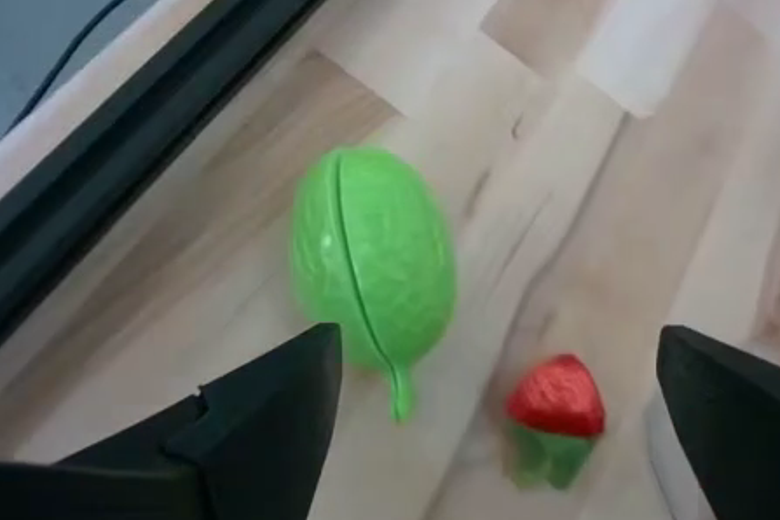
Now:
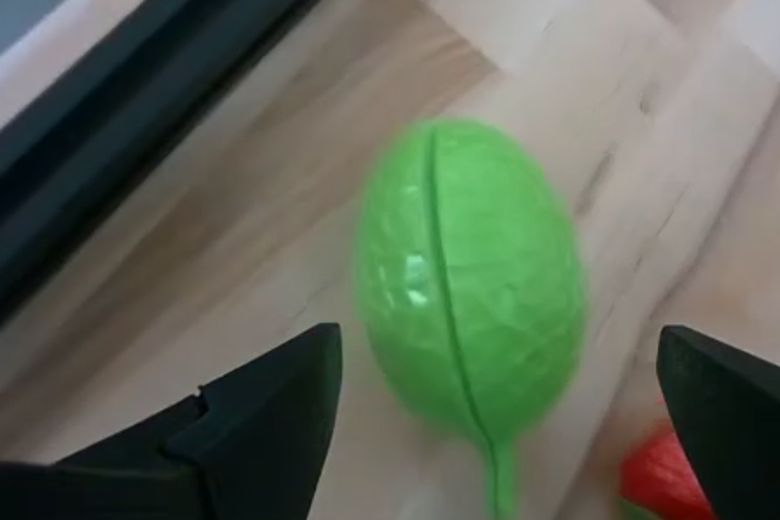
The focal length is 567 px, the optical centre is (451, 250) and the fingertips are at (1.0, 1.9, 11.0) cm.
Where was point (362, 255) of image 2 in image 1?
[294, 240]
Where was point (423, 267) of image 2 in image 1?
[331, 241]
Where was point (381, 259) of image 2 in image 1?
[304, 239]
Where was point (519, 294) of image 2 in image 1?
[399, 255]
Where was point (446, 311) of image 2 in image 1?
[350, 270]
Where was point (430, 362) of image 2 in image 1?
[340, 304]
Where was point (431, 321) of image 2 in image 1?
[339, 277]
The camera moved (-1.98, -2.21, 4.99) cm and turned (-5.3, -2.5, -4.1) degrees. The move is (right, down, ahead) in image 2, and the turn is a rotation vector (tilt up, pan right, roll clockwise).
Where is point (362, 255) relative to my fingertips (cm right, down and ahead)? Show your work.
Match in image 1: (294, 240)
Lens distortion: small
Without the rotation = (294, 240) rotated by (5.3, 2.5, 4.1) degrees = (322, 177)
Disparity in y = 177 - 255 = -78 px
Pixels from centre = 177 - 250 = -73 px
Depth = (focal length × move down - pixels from centre × move ahead) / disparity = (567 × (-2.21) - (-73) × 4.99) / (-78) = (-1253.07 - (-364.27)) / (-78) = -888.8 / (-78) = 11.4 cm
Right of the camera = (x - centre x) × depth / focal length = (362 - 451) × 11.4 / 567 = -1.8 cm
Down from the camera = (y - centre y) × depth / focal length = (255 - 250) × 11.4 / 567 = 0.1 cm
Offset = (right, down, depth) - fingertips = (-1.8, 0.1, 11.4) - (1.0, 1.9, 11.0) = (-2.8, -1.8, 0.4) cm
Between the fingers? maybe
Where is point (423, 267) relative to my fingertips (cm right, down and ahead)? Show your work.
Match in image 1: (331, 241)
Lens distortion: small
Without the rotation = (331, 241) rotated by (5.3, 2.5, 4.1) degrees = (359, 181)
Disparity in y = 181 - 267 = -86 px
Pixels from centre = 181 - 250 = -69 px
Depth = (focal length × move down - pixels from centre × move ahead) / disparity = (567 × (-2.21) - (-69) × 4.99) / (-86) = (-1253.07 - (-344.31)) / (-86) = -908.76 / (-86) = 10.6 cm
Right of the camera = (x - centre x) × depth / focal length = (423 - 451) × 10.6 / 567 = -0.5 cm
Down from the camera = (y - centre y) × depth / focal length = (267 - 250) × 10.6 / 567 = 0.3 cm
Offset = (right, down, depth) - fingertips = (-0.5, 0.3, 10.6) - (1.0, 1.9, 11.0) = (-1.5, -1.6, -0.4) cm
Between the fingers? maybe
